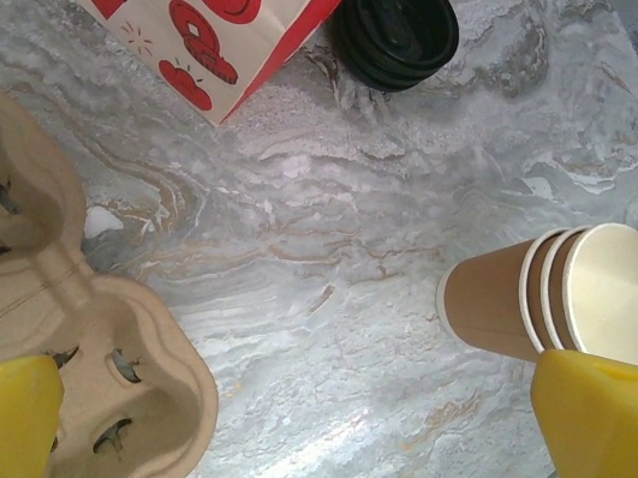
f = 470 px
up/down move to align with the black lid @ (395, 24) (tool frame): Up 4 cm.
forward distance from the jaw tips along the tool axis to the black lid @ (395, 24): 31 cm.
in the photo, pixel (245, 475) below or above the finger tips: Below.
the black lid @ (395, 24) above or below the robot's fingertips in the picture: Above.
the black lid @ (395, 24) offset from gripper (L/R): Right 8 cm.
